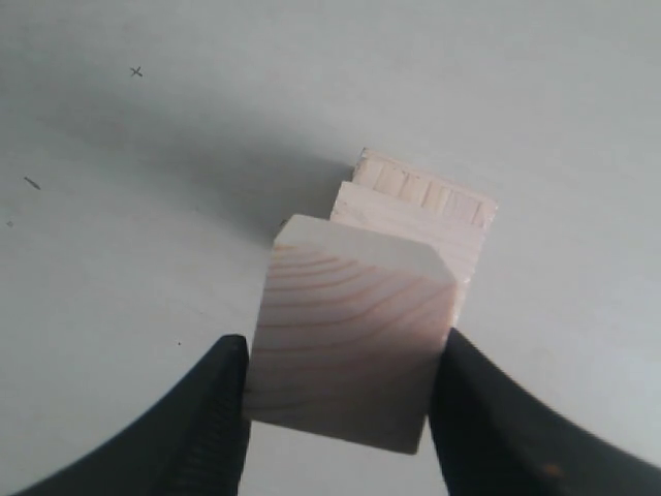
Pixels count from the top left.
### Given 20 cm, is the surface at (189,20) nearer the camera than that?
no

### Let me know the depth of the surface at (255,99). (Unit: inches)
14.0 in

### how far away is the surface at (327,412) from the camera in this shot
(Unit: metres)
0.106 m

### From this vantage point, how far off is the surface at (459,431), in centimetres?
9.6 cm

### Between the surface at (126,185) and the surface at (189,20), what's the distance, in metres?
0.124 m

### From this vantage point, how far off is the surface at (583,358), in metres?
0.350 m

